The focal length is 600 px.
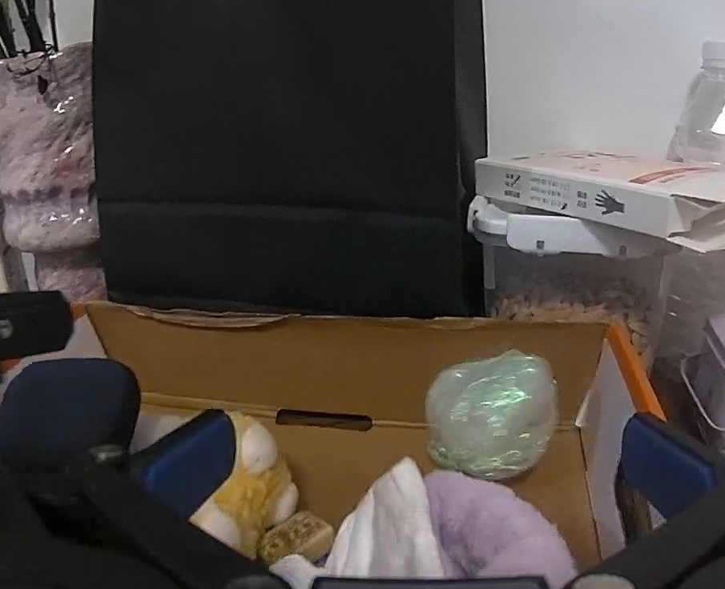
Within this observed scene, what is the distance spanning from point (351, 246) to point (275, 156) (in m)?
0.068

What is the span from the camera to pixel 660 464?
0.106 m

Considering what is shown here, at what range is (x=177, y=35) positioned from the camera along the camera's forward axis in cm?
32.7

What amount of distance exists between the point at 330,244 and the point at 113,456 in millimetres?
247

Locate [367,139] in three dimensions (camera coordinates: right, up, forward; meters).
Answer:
(0.002, 0.081, 0.306)

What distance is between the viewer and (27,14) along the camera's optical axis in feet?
1.106

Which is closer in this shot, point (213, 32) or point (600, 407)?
point (600, 407)

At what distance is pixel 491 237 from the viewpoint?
307 millimetres

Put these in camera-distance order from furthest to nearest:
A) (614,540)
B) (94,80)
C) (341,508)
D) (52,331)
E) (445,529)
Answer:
(94,80)
(341,508)
(614,540)
(445,529)
(52,331)

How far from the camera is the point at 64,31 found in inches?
18.75

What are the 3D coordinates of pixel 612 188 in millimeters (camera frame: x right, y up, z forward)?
(117, 50, 259)

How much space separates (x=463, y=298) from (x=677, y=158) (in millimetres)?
181

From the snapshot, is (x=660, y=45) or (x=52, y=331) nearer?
(x=52, y=331)

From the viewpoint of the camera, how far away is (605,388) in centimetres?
28.5

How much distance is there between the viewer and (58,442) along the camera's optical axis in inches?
8.65

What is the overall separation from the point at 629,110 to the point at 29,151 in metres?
0.423

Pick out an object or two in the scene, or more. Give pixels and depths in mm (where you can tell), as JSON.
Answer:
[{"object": "iridescent film ball", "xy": [494, 413]}, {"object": "small tan block", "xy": [296, 537], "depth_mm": 238}, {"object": "yellow plush toy", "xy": [258, 471], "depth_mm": 240}]

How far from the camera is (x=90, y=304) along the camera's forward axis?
1.194 feet
